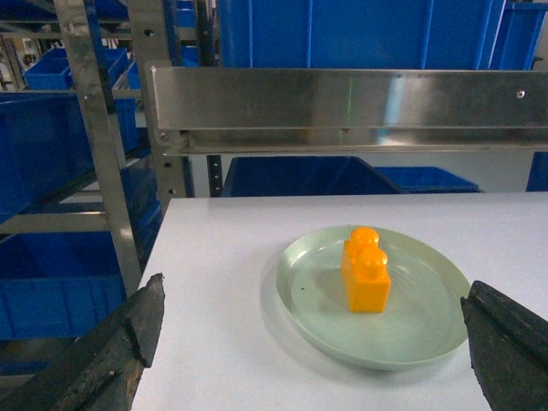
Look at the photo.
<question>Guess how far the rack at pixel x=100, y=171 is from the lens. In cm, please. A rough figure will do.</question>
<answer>Roughly 58 centimetres from the viewpoint.</answer>
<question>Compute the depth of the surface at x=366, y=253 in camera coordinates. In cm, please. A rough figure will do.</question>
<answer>31 centimetres.</answer>
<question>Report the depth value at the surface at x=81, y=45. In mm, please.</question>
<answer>About 493 millimetres from the camera.</answer>
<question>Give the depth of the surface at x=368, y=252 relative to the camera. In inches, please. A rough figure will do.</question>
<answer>Depth: 12 inches.</answer>
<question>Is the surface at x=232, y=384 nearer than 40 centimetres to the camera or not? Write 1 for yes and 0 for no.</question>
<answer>1</answer>
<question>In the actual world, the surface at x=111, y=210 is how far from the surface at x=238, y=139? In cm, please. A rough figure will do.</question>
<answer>The distance is about 27 centimetres.</answer>
